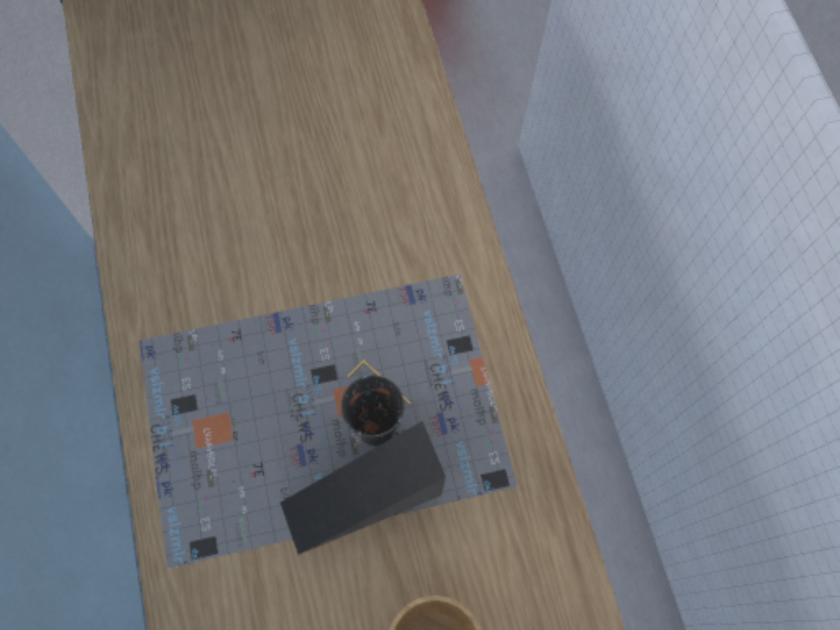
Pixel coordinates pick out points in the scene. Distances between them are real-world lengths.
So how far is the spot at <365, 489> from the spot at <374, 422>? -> 11.0 cm.
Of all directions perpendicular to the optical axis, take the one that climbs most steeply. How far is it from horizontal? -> 21 deg.
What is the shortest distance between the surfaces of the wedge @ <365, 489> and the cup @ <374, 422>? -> 0.7 cm.
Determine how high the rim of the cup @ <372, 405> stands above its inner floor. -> 9.6 cm.
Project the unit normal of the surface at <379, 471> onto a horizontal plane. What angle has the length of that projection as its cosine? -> 55 deg.
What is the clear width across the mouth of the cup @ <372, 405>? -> 6.5 cm.
